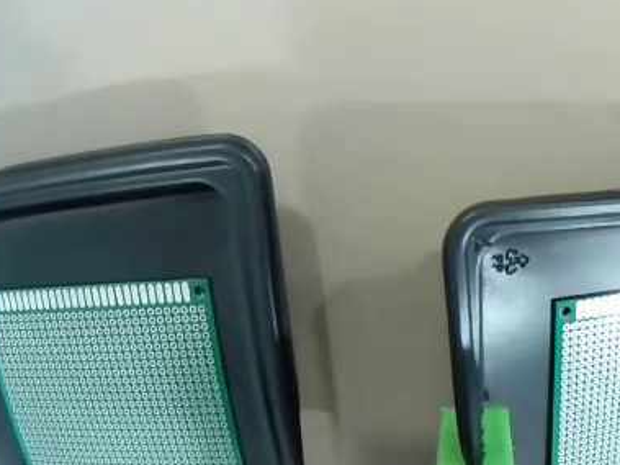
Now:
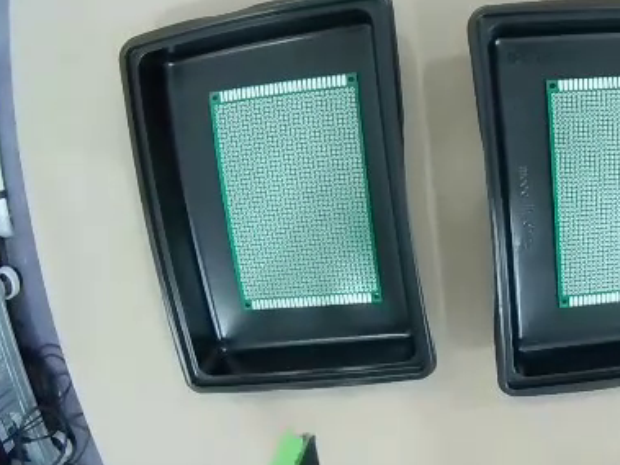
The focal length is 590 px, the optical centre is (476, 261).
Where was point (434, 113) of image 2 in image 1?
[353, 351]
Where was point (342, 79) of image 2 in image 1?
[184, 290]
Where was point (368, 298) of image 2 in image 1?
out of view
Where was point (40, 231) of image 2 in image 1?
out of view
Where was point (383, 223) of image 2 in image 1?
out of view
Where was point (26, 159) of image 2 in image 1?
out of view
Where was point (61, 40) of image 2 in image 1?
out of view
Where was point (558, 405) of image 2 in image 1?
out of view
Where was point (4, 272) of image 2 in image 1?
out of view
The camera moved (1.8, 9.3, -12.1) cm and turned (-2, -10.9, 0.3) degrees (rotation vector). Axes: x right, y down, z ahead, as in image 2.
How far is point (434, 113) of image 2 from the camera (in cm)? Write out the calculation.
In image 1: (353, 351)
Lens distortion: small
With the camera's turn undone = (353, 351) rotated by (2, 10.9, -0.3) degrees = (468, 329)
Parallax in y = 329 - 113 = 216 px
Pixels from centre = 329 - 261 = 68 px
Depth = (focal length * move down - pixels from centre * move ahead) / parallax = (590 * 9.3 - 68 * (-12.1)) / 216 = (5487 - (-822.8)) / 216 = 6309.8 / 216 = 29.2 cm
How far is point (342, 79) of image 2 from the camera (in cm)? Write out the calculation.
In image 1: (184, 290)
Lens distortion: too large to triangulate
Estimated depth: about 27.8 cm
